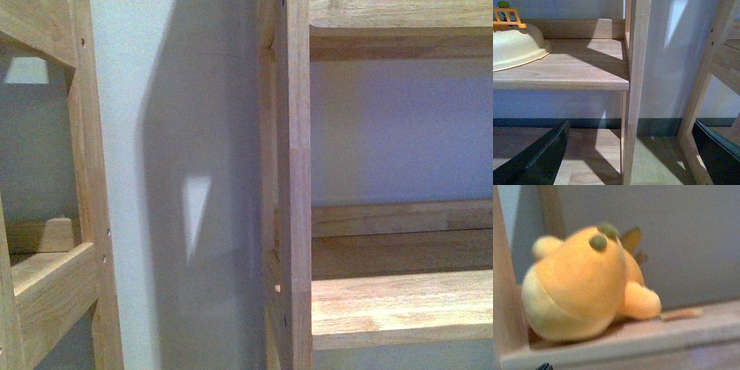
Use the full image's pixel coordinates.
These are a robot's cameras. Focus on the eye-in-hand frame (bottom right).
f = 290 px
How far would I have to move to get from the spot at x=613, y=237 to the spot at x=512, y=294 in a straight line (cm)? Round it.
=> around 13 cm
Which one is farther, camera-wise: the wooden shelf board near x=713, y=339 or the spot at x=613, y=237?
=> the spot at x=613, y=237
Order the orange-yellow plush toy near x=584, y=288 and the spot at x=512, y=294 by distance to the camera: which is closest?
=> the orange-yellow plush toy near x=584, y=288
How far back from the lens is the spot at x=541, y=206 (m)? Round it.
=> around 0.54 m
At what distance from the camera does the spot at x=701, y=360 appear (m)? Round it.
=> around 0.27 m
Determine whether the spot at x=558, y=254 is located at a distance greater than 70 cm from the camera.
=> nope
